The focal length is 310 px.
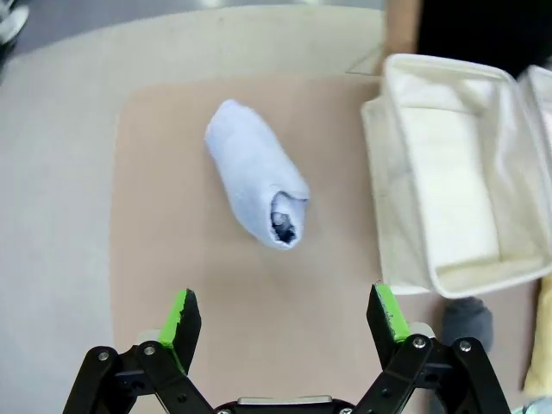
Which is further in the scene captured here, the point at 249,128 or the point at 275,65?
the point at 275,65

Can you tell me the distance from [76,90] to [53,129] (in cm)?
25.7

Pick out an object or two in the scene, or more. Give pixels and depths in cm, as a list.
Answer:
- lavender-blue terry cone towel [254,185]: 28.5 cm

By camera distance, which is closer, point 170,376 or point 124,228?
point 170,376

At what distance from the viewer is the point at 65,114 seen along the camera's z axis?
1390 millimetres

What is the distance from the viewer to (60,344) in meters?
1.213

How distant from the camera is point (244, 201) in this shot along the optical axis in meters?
0.299

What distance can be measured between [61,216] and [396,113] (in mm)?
1559

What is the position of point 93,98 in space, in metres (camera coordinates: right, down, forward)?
(-0.965, -0.597, 1.399)

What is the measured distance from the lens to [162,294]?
0.402m

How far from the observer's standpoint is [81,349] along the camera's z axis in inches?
47.74

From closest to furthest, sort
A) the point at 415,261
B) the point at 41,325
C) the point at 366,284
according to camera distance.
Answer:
the point at 415,261
the point at 366,284
the point at 41,325

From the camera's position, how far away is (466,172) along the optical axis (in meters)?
0.418

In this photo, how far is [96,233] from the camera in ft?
4.234

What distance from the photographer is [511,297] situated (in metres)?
0.394

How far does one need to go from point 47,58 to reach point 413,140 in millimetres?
2178

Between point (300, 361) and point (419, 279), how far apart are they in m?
0.200

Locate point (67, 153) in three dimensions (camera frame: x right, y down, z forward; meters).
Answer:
(-1.071, -0.294, 1.354)
